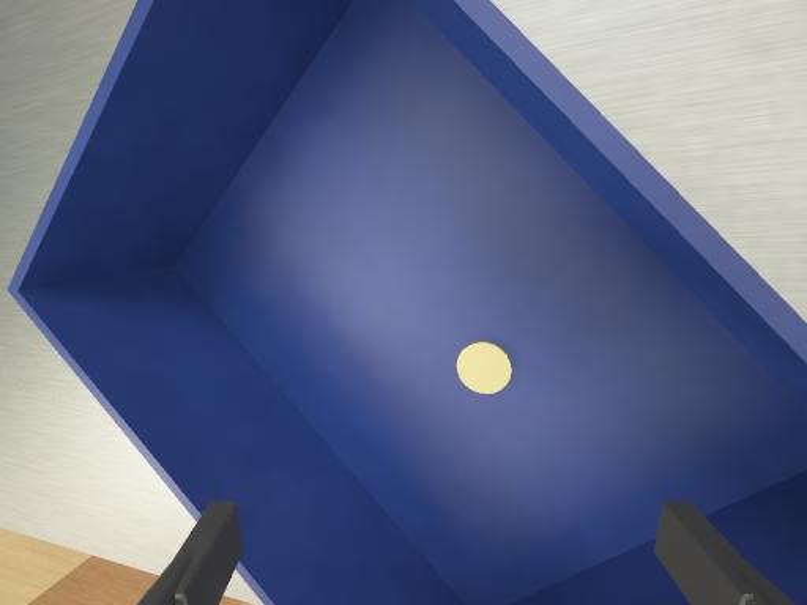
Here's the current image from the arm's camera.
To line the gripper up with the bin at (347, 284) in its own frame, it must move 4.1 cm up.
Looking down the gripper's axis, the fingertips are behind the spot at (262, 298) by 10.8 cm.
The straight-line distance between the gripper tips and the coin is 7.5 cm.
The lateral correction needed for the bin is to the left.
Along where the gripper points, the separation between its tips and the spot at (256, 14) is 6.3 cm.
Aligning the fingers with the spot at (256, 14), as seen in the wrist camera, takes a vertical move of 13.4 cm up.
